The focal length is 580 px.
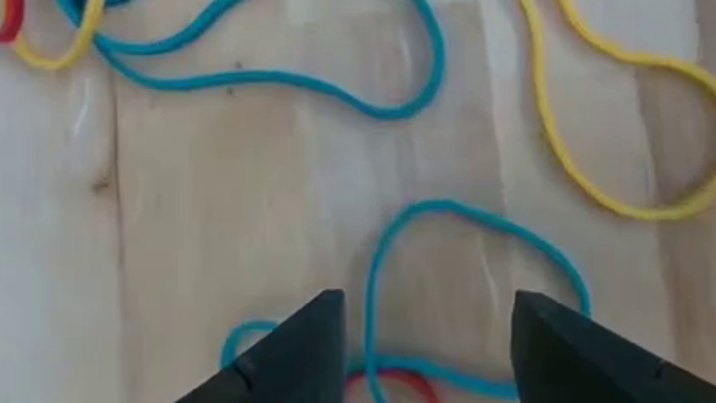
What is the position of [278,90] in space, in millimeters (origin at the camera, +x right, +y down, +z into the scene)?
(-18, -25, 134)

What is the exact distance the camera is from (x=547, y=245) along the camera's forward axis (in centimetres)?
12.1

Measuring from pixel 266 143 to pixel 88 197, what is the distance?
4.6cm

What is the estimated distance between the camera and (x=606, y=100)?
121mm

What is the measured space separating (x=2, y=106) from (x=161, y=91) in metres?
0.04

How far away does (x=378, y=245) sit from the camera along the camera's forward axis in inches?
5.05

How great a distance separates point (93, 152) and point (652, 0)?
0.426ft

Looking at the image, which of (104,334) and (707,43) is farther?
(104,334)

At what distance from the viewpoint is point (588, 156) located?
121 millimetres

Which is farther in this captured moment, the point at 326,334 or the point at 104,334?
the point at 104,334

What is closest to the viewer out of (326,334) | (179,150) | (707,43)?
(326,334)

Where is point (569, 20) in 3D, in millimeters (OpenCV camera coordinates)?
(45, -38, 123)

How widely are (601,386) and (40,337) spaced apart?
0.423ft

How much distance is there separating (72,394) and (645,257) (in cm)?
13.5

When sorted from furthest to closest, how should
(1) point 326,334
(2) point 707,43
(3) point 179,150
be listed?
(3) point 179,150
(2) point 707,43
(1) point 326,334

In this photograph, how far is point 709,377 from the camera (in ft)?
0.38

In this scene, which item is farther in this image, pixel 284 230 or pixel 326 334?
pixel 284 230

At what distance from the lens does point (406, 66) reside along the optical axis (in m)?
0.13

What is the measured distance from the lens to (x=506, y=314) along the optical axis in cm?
12.3

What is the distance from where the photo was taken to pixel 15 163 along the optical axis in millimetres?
145

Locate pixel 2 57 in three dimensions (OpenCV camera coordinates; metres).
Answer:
(-0.087, -0.035, 0.147)

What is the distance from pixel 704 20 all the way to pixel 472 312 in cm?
7.8

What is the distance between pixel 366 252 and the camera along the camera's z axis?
129 millimetres
